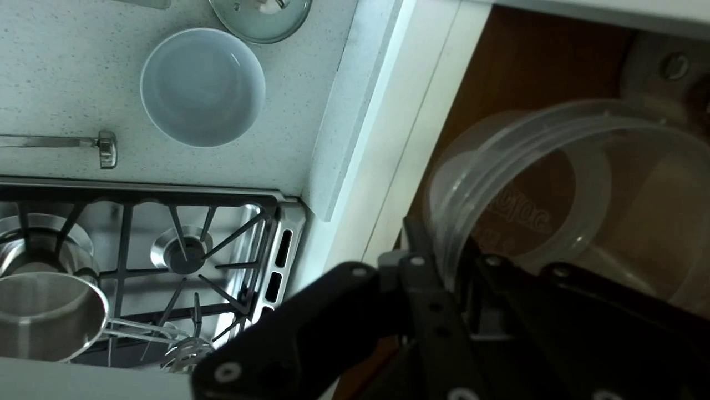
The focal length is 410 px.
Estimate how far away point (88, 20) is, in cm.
54.0
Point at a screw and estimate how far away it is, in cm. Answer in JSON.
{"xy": [675, 67], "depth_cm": 22.1}
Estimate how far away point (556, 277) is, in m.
0.12
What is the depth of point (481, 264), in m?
0.13
